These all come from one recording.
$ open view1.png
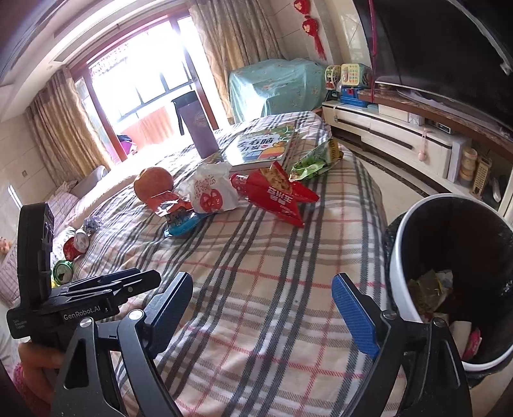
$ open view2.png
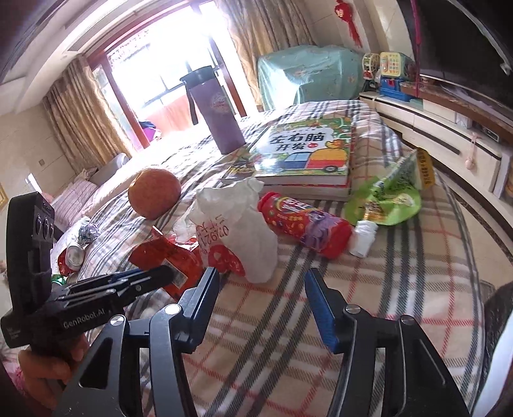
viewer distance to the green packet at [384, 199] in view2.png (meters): 0.142
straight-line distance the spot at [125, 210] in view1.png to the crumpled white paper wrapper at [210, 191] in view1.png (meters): 0.339
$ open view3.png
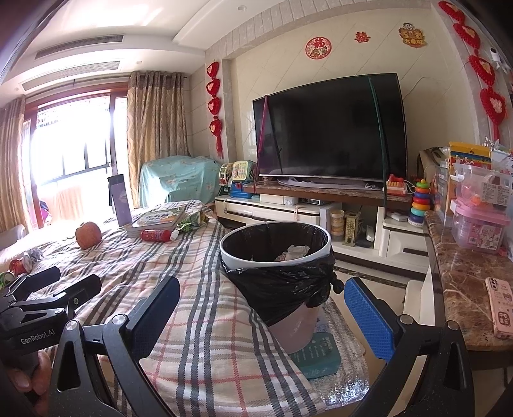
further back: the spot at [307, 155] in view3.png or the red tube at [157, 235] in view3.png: spot at [307, 155] in view3.png
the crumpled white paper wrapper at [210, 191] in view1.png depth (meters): 0.271
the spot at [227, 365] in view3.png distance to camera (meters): 0.143
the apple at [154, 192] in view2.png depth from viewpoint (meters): 0.281
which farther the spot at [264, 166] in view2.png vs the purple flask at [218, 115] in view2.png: purple flask at [218, 115] in view2.png
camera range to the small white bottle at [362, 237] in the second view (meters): 0.136
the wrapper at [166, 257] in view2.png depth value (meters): 0.161
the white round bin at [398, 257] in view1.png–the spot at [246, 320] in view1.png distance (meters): 0.145
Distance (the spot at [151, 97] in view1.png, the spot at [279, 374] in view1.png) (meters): 4.302
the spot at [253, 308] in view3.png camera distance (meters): 0.257
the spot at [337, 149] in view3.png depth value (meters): 1.210
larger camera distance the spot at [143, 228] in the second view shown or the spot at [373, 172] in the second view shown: spot at [143, 228] in the second view shown
